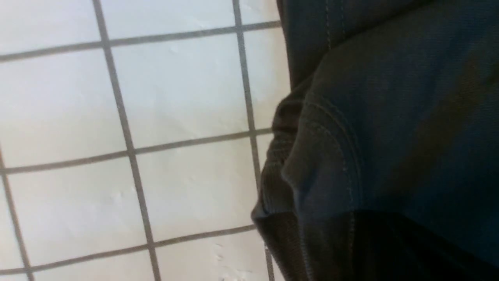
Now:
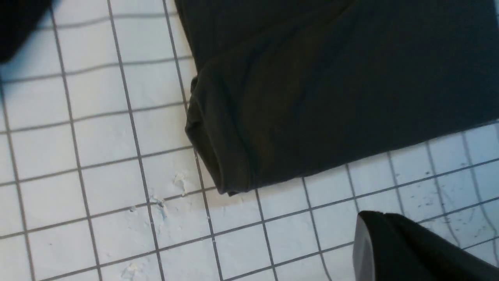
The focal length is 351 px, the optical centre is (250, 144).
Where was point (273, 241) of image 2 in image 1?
out of view
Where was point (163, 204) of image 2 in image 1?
out of view
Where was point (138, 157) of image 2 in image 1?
[146, 244]
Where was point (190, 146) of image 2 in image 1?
[258, 224]
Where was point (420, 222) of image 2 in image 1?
out of view
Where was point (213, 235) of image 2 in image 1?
out of view
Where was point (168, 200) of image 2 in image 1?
out of view
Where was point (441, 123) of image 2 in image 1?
out of view
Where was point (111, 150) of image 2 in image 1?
[88, 231]
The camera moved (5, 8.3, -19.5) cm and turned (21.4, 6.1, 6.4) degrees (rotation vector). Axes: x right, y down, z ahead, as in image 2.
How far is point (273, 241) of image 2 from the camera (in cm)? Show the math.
Match in image 1: out of view, so can't triangulate
Estimated depth: about 32.4 cm
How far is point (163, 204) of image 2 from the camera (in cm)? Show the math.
Match in image 1: out of view, so can't triangulate
Estimated depth: about 30.7 cm
